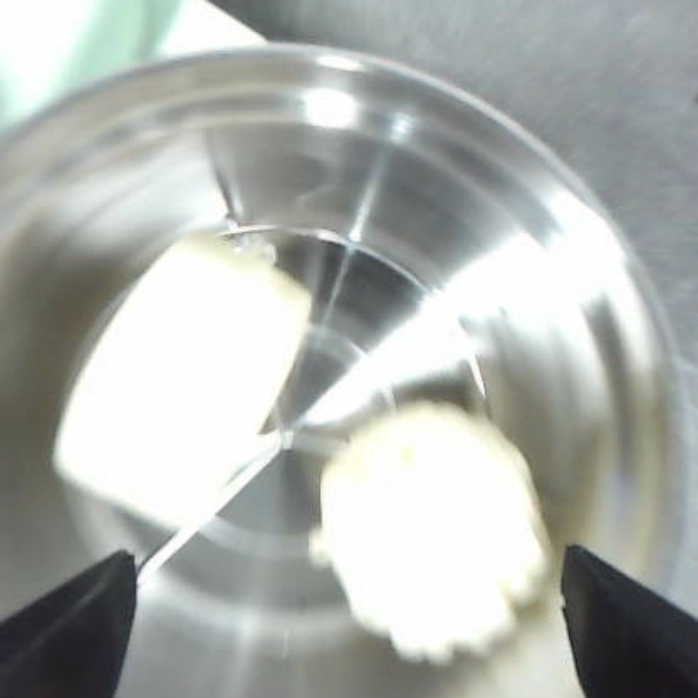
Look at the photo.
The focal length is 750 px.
> If the rounded pleated bun seen at x=438, y=531 were turned to face toward the smooth cream loaf-shaped bun seen at x=180, y=381, which way would it face in the image, left or right?
left
> If the photo were rotated 90 degrees clockwise, which would be further right: the rounded pleated bun seen at x=438, y=531 or the smooth cream loaf-shaped bun seen at x=180, y=381?
the smooth cream loaf-shaped bun
> Split the photo with one vertical cut so the smooth cream loaf-shaped bun seen at x=180, y=381 and the rounded pleated bun seen at x=438, y=531 land in different parts: is the smooth cream loaf-shaped bun seen at x=180, y=381 in the left or right part?
left
> A horizontal line sweeps down the photo from the top edge. Which of the smooth cream loaf-shaped bun seen at x=180, y=381 or the rounded pleated bun seen at x=438, y=531 does it touch first?
the smooth cream loaf-shaped bun
